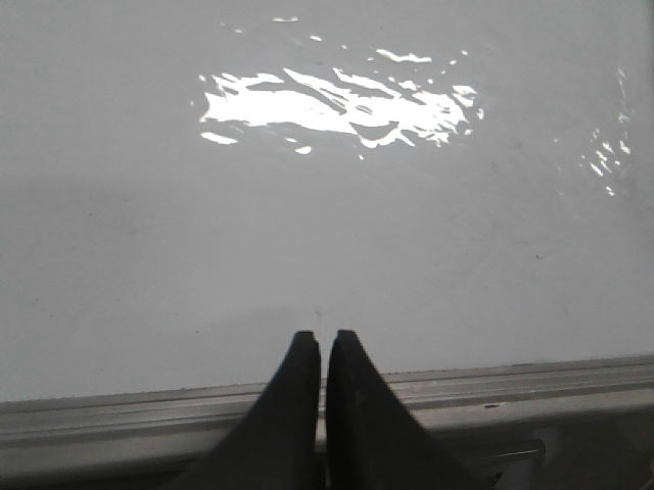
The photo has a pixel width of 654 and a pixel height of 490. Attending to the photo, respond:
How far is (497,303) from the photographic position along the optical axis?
18.0 cm

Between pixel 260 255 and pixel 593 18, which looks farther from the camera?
pixel 593 18

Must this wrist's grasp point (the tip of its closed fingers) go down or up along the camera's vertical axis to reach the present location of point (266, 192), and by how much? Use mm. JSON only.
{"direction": "up", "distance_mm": 44}

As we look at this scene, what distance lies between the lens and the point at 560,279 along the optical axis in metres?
0.189

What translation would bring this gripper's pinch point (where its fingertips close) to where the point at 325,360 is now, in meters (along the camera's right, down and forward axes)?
(0.000, 0.007, 0.032)

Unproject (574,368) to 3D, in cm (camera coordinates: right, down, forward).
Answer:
(8.8, 5.1, 18.1)

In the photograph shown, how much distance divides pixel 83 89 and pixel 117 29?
0.023m

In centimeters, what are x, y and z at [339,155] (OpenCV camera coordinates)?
(0.4, -2.4, 17.7)

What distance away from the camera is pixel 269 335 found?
157mm

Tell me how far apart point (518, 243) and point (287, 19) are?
0.384 ft

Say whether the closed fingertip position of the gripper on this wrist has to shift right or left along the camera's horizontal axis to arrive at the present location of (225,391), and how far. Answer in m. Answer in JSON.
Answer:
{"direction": "left", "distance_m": 0.030}

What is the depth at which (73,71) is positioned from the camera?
0.158 m

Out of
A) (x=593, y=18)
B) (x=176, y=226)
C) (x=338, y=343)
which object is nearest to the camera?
(x=338, y=343)

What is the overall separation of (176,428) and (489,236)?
123mm

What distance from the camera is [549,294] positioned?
0.611ft

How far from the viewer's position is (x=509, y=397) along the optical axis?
171 mm

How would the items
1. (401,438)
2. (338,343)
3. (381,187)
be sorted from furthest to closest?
1. (381,187)
2. (338,343)
3. (401,438)

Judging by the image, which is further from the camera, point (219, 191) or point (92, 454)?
point (219, 191)

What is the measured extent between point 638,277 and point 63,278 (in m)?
0.203

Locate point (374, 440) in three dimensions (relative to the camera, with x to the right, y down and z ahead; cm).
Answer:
(0.7, 3.1, 7.2)

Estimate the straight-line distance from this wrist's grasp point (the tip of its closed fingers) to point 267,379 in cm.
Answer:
4.4

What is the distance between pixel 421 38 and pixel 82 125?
12.5 centimetres

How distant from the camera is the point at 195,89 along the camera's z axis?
16.7 cm

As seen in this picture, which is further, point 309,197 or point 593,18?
point 593,18

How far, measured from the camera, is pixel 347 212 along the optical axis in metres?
0.173

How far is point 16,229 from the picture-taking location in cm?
14.6

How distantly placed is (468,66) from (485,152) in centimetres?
3.5
